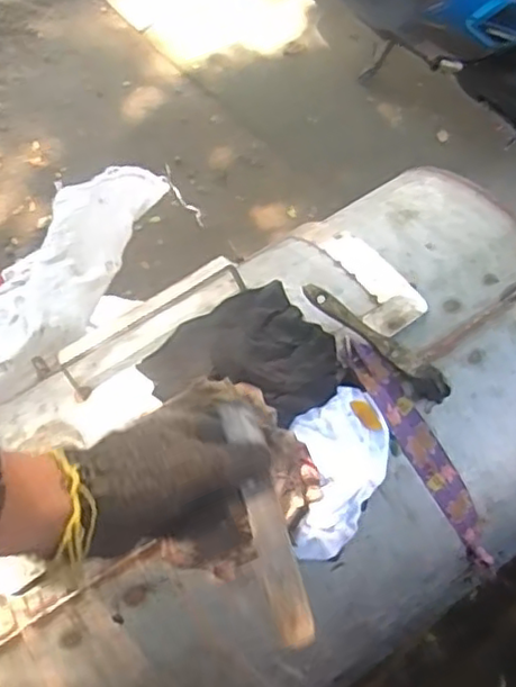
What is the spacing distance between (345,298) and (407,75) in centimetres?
154.8

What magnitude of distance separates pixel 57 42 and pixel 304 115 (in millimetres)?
811

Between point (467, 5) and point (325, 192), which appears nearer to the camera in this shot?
point (467, 5)

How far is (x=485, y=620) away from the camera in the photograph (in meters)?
1.573

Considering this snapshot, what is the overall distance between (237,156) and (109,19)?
2.084 ft

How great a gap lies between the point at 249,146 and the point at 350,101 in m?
0.373

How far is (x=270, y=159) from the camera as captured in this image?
2.370m

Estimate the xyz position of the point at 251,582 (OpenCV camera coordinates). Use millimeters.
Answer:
(-4, 222, 669)

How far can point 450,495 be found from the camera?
28.84 inches

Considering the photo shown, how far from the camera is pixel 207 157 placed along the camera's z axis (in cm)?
236.5

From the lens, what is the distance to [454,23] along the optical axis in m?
1.792

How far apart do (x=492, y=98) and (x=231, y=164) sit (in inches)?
34.32

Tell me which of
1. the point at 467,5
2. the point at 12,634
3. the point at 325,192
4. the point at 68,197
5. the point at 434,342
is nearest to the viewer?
the point at 12,634

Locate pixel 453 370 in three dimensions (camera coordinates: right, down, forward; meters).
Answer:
(0.203, 0.028, 0.717)

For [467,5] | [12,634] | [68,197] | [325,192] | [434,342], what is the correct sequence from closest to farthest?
[12,634] → [434,342] → [68,197] → [467,5] → [325,192]

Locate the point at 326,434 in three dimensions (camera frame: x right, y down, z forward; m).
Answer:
(0.067, 0.088, 0.683)

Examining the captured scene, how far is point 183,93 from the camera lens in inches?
97.55

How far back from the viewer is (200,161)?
2370 millimetres

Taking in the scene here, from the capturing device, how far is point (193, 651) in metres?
0.670

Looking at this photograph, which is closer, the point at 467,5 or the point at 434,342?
the point at 434,342

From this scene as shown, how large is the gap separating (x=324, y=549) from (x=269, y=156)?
1881mm

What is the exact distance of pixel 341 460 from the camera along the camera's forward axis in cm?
67.9
